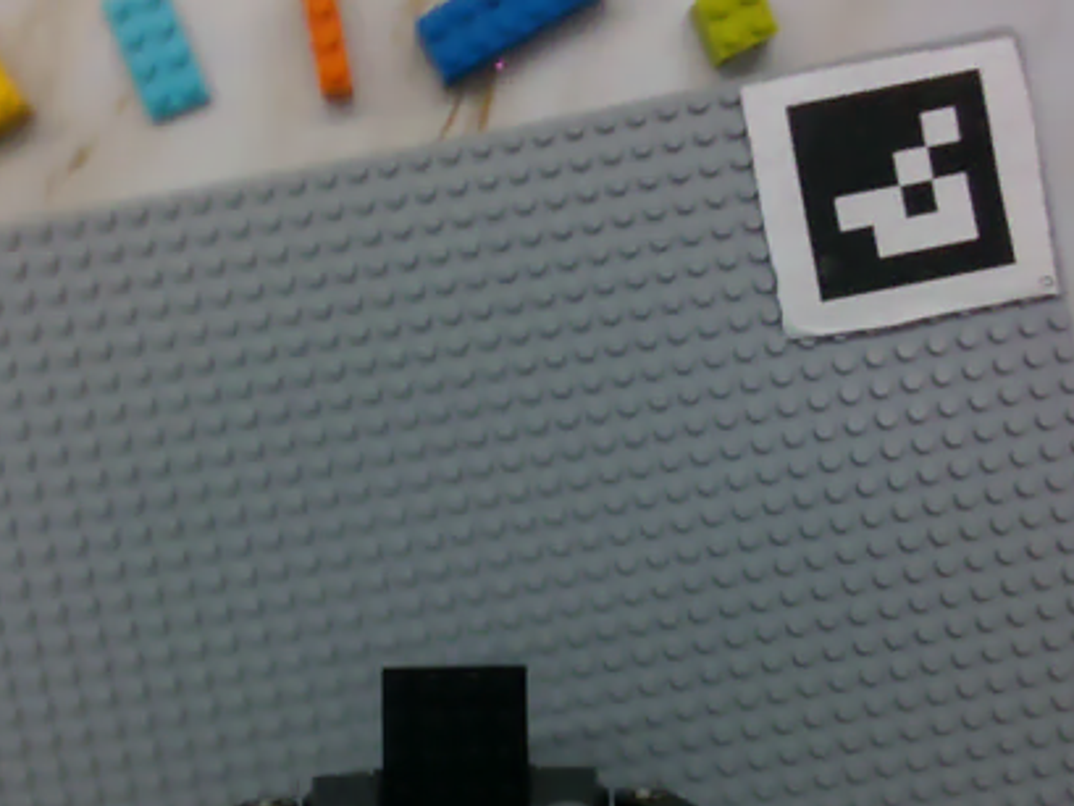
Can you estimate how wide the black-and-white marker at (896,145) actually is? 7.1 cm
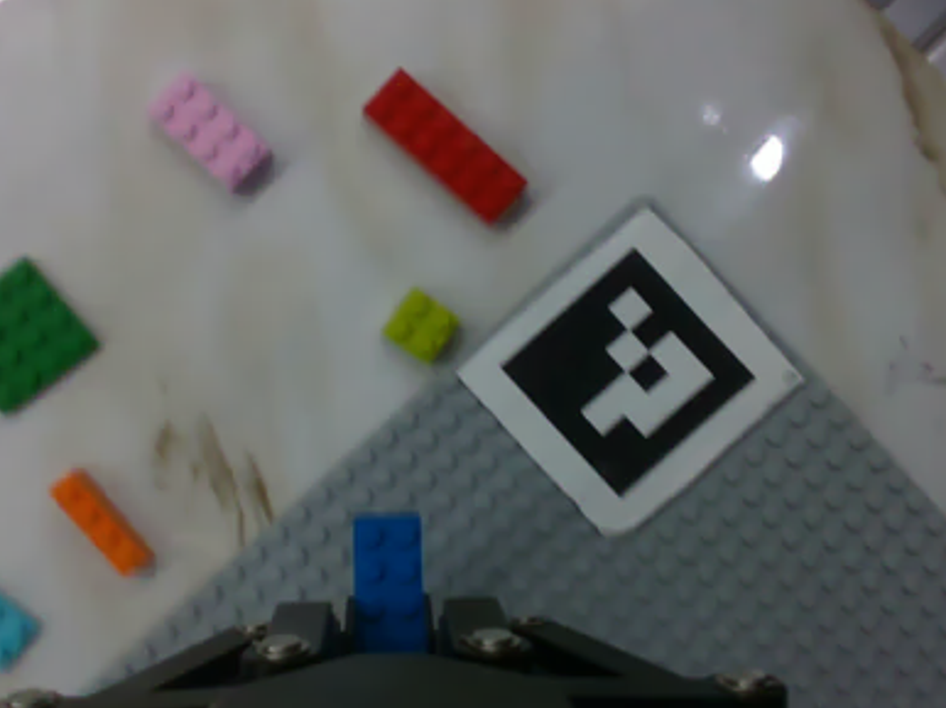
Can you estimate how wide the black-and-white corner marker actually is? 7.1 cm
